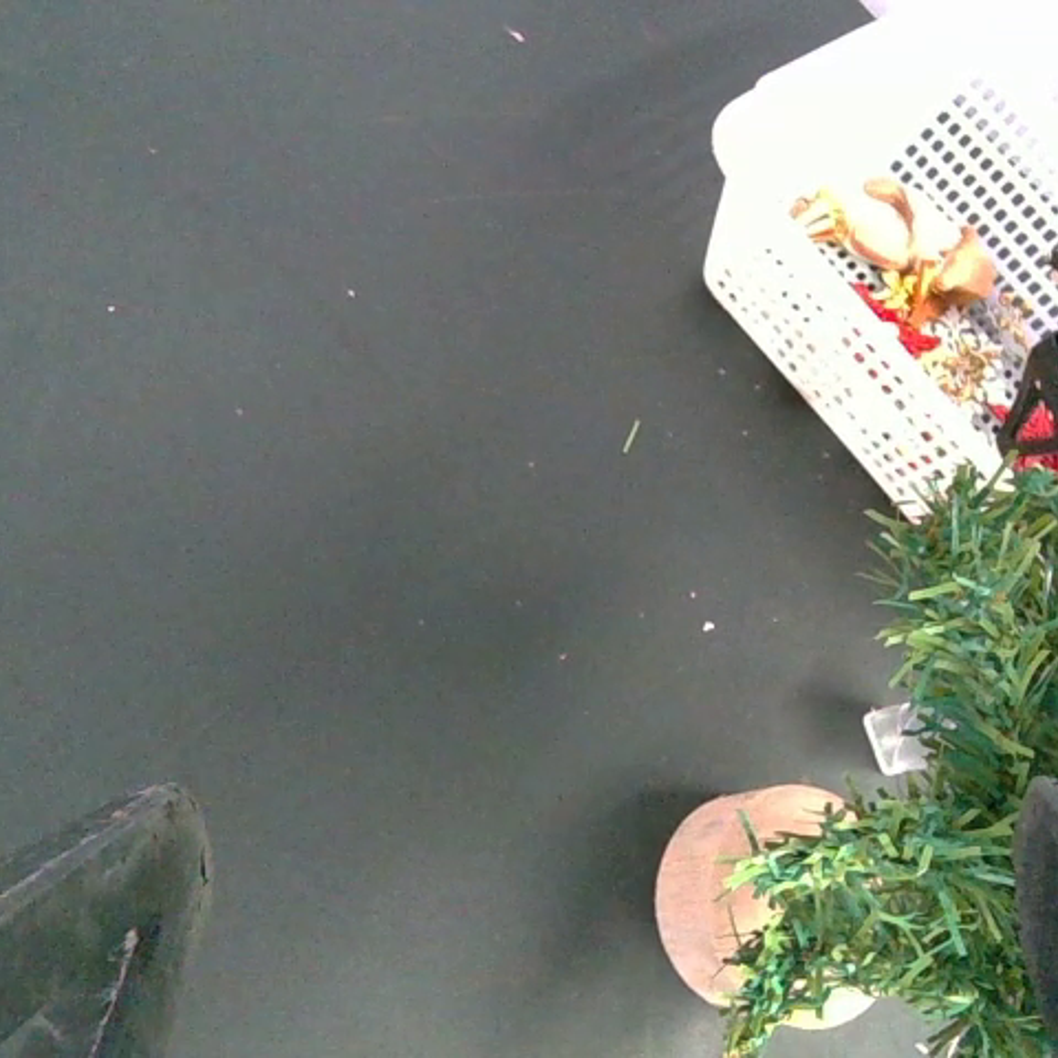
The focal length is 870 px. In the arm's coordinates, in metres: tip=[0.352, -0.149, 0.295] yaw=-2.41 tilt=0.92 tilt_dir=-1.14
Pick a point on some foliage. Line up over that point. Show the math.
Foliage: at (895, 902)
Going straight down, the gripper lands at: (360, 893)
Offset right in the picture ≈ 0.089 m
Offset up in the picture ≈ -0.004 m
Picture right, in the arm's axes = (cos(yaw), sin(yaw)) = (cos(-2.41), sin(-2.41)) = (-0.744, -0.668)
Picture up, in the arm's axes = (-sin(yaw), cos(yaw)) = (0.668, -0.744)
Move = offset right × picture right + offset up × picture up = 0.089 × (-0.744, -0.668) + (-0.004) × (0.668, -0.744) = (-0.069, -0.056) m
New position = tip + move = (0.352, -0.149) + (-0.069, -0.056) = (0.283, -0.205) m
Distance to move = √((-0.069)² + (-0.056)²) = 0.089 m
Lined up already (within 0.02 m)? 0.089 ≥ 0.02, so no
